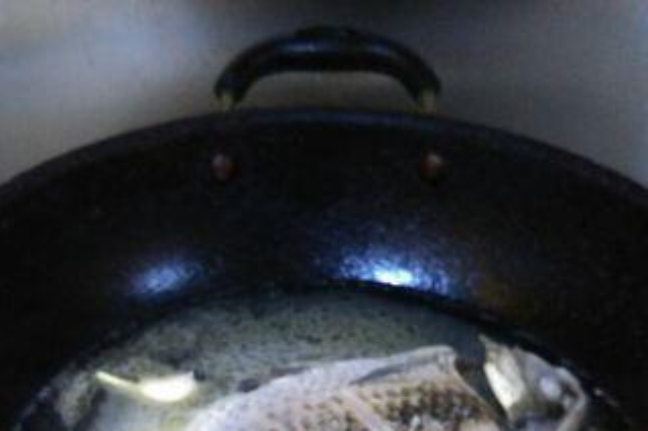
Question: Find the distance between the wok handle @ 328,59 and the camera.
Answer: 77.7 cm

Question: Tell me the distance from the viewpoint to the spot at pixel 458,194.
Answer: 80.6 cm

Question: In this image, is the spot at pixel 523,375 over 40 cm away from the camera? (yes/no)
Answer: yes

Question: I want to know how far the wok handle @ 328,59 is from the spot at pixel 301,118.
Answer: 3.1 cm

